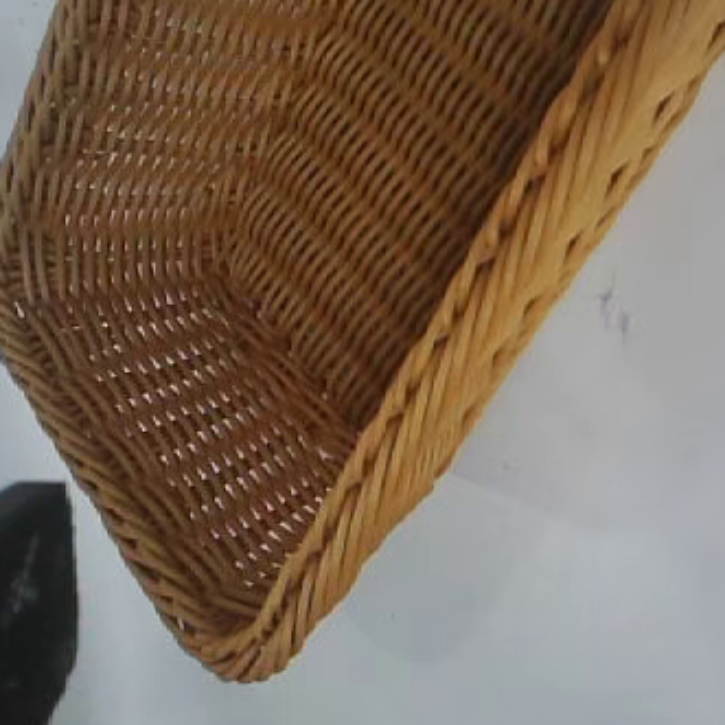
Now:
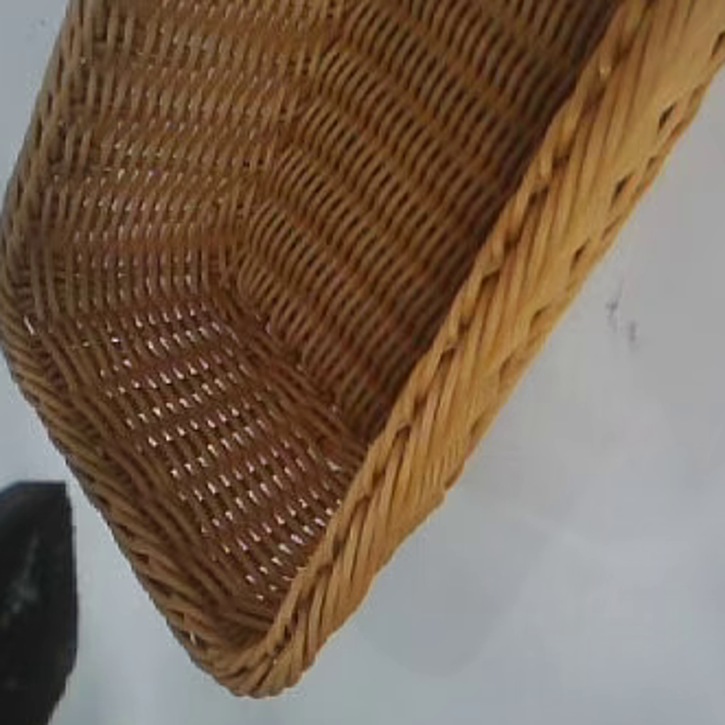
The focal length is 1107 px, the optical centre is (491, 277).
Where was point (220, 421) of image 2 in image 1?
[210, 407]
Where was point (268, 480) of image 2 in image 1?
[257, 467]
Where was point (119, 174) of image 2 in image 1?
[111, 157]
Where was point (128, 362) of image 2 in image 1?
[118, 347]
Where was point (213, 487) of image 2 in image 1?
[203, 473]
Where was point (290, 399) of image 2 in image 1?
[281, 386]
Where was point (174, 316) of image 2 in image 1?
[165, 301]
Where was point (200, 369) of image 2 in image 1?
[191, 354]
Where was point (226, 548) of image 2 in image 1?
[215, 534]
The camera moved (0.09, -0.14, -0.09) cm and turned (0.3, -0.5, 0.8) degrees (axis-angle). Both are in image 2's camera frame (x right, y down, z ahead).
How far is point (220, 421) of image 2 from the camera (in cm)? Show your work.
Same point in image 1: (210, 407)
Lens distortion: small
Without the rotation = (210, 407) rotated by (-0.3, 0.5, -0.8) degrees = (222, 416)
Shift in y = 416 - 421 = -5 px, too small to triangulate
Depth ≈ 38.1 cm
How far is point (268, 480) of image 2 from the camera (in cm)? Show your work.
Same point in image 1: (257, 467)
Lens distortion: small
Without the rotation = (257, 467) rotated by (-0.3, 0.5, -0.8) degrees = (270, 476)
Shift in y = 476 - 480 = -4 px, too small to triangulate
Depth ≈ 36.8 cm
